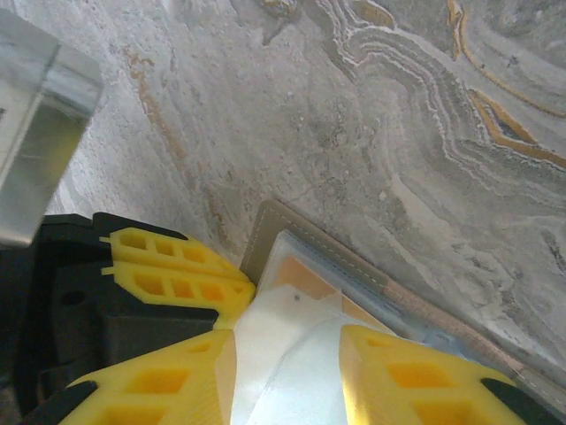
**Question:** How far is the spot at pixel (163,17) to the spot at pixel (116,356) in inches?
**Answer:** 5.8 inches

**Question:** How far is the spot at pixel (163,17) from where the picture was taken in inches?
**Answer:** 6.4 inches

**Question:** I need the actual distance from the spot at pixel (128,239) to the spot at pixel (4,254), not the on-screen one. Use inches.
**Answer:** 1.6 inches

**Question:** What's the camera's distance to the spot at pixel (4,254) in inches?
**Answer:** 3.9 inches

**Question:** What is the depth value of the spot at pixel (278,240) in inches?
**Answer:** 5.3 inches

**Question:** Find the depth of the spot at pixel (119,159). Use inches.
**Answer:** 8.0 inches

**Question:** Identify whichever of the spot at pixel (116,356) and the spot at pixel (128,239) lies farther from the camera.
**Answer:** the spot at pixel (128,239)

